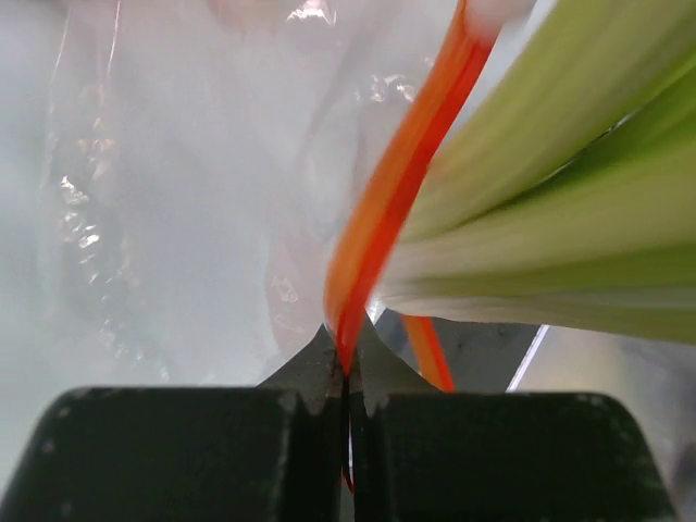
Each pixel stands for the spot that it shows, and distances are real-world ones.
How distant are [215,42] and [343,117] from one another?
0.366 ft

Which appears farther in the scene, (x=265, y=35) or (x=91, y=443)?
(x=265, y=35)

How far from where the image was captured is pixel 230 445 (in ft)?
0.10

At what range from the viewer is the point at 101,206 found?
291 millimetres

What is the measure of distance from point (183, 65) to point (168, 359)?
0.704 ft

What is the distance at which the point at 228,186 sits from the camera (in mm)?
321

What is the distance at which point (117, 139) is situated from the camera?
0.30 meters

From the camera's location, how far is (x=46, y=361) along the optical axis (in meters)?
0.28

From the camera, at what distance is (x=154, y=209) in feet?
0.99

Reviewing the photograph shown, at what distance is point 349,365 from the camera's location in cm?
9.3

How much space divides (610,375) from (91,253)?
1.683 ft

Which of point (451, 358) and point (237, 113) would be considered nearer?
point (237, 113)

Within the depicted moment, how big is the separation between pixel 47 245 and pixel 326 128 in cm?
21.9

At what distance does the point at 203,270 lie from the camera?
0.31 meters

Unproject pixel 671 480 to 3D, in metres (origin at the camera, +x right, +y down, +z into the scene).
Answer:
(0.384, 0.269, 0.492)

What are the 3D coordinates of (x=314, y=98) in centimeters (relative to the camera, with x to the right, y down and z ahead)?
(-2.8, -12.9, 34.7)

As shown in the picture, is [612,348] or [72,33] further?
[612,348]

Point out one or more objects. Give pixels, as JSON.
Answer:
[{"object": "leek", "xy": [544, 218]}]
